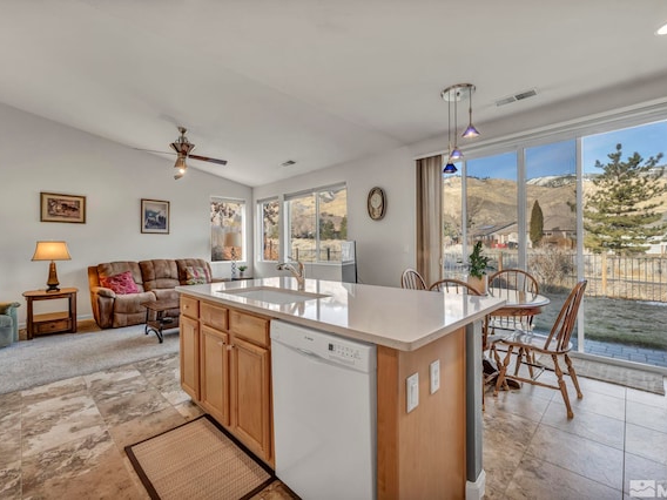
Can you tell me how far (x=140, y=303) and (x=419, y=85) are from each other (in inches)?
190

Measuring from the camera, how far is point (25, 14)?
275 centimetres

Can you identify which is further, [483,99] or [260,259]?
[260,259]

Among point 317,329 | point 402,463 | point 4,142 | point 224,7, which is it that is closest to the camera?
point 402,463

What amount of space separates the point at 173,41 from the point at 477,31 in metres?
2.52

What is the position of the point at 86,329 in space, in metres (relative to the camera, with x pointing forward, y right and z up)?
(4.69, -3.71, -1.19)

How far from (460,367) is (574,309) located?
55.1 inches

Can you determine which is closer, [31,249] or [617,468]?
[617,468]

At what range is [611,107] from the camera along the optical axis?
121 inches

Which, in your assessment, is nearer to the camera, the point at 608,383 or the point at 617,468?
the point at 617,468

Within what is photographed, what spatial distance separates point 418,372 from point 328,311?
47 centimetres

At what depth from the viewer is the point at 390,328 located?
1191 millimetres

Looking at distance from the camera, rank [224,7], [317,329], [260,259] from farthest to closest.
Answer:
[260,259], [224,7], [317,329]

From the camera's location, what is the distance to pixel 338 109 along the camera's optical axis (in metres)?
3.76

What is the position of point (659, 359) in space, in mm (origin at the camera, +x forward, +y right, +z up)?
(3006, 2970, -1004)

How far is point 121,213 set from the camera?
5634 millimetres

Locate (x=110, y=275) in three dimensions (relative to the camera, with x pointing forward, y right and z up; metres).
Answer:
(5.12, -3.64, -0.41)

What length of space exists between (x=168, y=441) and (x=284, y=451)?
954mm

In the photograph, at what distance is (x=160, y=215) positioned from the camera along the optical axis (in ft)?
20.0

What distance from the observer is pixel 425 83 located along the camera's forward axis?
3017 millimetres

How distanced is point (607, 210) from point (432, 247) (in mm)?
1788

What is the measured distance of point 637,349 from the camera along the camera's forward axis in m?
3.16

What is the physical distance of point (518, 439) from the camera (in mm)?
2013
